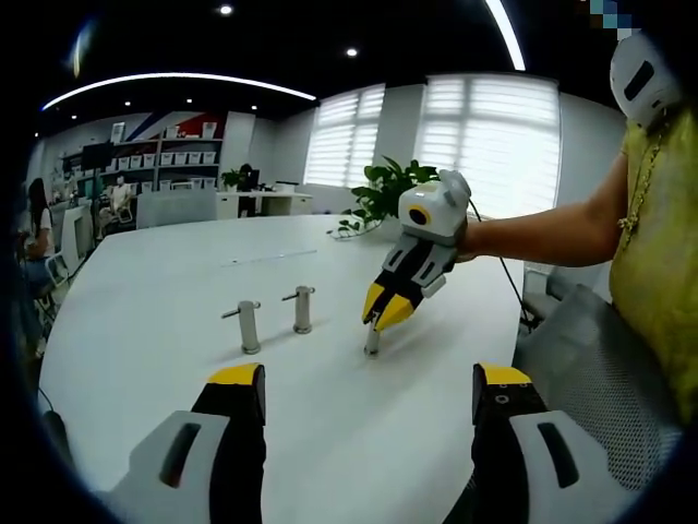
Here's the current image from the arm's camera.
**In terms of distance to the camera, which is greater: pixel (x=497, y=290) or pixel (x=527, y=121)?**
pixel (x=527, y=121)

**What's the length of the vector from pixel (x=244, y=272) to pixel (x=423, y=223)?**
about 394 millimeters

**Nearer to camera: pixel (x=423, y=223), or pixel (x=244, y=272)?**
pixel (x=423, y=223)

